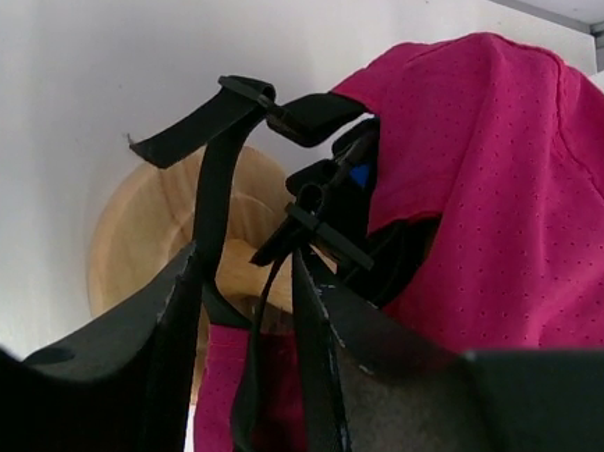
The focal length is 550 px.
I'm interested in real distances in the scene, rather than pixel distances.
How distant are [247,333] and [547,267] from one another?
7.7 cm

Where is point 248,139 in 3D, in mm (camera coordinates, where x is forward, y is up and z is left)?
(360, 58, 36)

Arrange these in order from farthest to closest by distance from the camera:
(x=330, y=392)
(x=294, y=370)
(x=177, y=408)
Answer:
(x=294, y=370), (x=177, y=408), (x=330, y=392)

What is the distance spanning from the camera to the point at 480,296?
128 mm

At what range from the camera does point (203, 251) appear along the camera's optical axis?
0.150 meters

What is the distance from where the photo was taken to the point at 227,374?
15.6 centimetres

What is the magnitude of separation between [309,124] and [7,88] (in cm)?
18.4

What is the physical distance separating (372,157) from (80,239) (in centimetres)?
19.0

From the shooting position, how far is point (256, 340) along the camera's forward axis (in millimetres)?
149

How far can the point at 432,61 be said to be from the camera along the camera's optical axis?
6.21 inches

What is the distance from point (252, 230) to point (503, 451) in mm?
288

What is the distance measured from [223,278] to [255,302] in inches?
0.45

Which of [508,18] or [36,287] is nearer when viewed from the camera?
[36,287]

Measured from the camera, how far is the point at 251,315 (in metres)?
0.156

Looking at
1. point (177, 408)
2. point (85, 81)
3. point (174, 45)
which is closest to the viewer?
point (177, 408)

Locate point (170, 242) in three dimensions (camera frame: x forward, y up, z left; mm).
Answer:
(297, -9, 73)

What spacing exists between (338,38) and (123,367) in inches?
15.22

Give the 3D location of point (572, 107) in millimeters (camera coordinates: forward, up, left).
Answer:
(148, 32, -71)

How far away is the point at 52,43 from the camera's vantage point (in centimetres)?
27.1

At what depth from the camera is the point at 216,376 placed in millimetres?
159

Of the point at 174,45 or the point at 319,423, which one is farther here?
the point at 174,45

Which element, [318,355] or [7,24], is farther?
[7,24]

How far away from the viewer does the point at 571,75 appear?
5.89 inches
